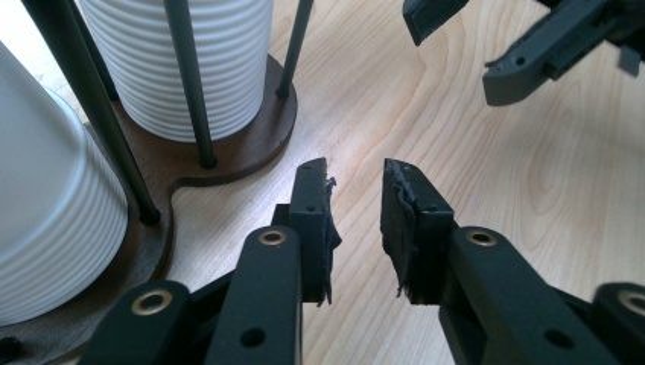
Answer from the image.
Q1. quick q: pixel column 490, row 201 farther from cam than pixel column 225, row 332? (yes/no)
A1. Yes.

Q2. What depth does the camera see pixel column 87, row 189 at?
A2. 10.4 centimeters.

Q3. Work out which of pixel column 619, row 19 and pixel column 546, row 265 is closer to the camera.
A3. Pixel column 619, row 19.

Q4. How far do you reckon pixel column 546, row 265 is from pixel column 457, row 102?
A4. 12.9 centimeters.

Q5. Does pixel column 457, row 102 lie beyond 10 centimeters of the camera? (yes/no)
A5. Yes.

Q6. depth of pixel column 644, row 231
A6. 23.2 centimeters.

